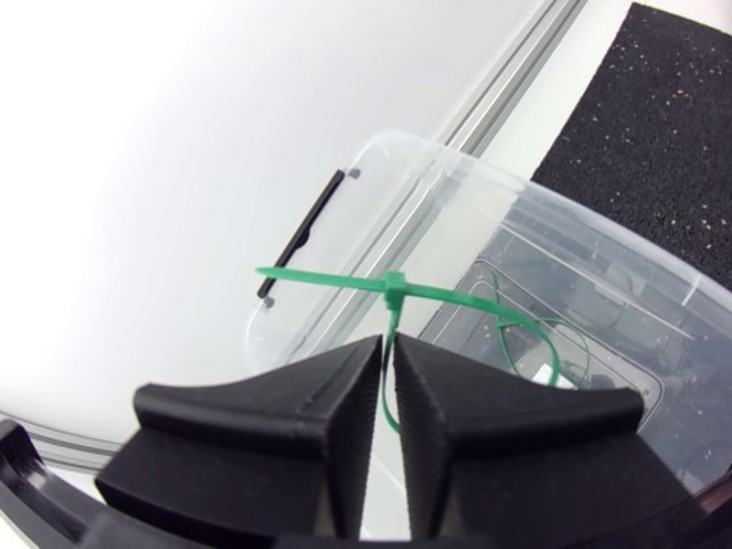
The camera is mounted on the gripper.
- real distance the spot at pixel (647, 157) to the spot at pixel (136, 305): 21 inches
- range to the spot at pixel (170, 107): 9 inches
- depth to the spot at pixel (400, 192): 16 inches
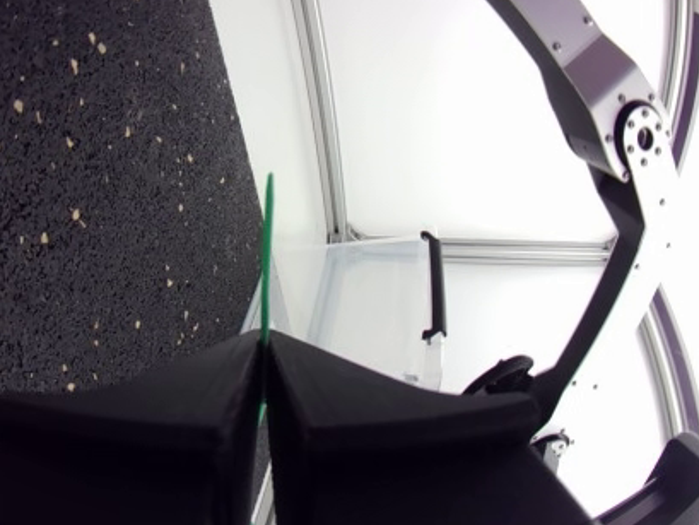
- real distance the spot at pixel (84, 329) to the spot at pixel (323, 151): 25 inches
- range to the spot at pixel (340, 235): 34 inches
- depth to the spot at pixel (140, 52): 7 inches
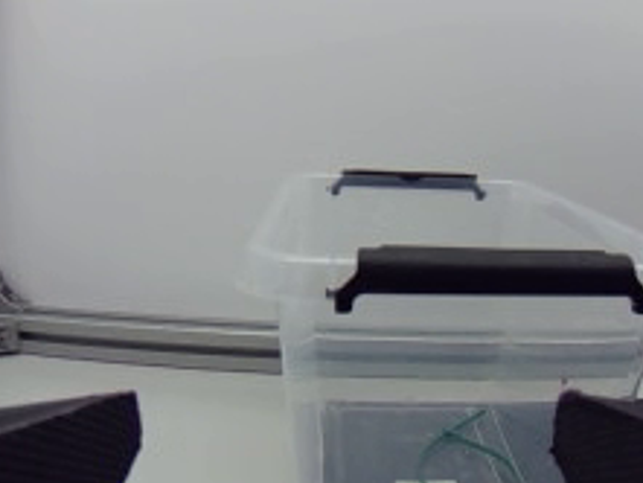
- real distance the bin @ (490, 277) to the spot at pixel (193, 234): 18 inches
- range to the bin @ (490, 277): 9 inches
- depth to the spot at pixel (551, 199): 17 inches
